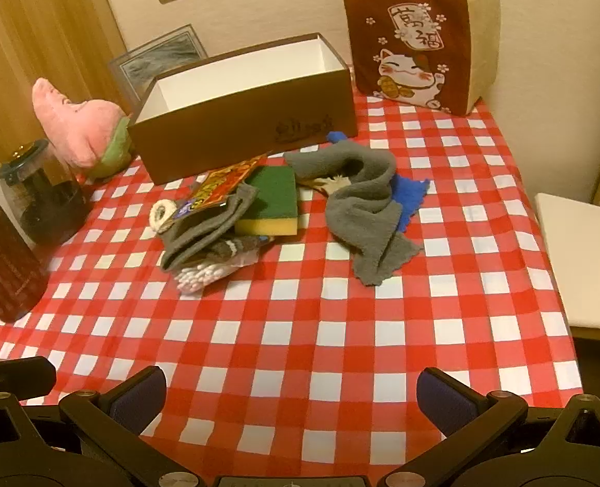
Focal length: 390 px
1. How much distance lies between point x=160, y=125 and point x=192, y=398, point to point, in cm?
The distance is about 39.9 centimetres.
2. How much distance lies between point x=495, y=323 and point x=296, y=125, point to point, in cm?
The distance is about 40.1 centimetres.
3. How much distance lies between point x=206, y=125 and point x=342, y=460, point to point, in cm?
The distance is about 48.0 centimetres.
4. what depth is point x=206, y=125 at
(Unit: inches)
Looks like 21.7 inches.
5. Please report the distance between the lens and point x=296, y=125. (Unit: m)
Close to 0.572 metres.
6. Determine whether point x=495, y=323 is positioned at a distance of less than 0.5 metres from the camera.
Yes
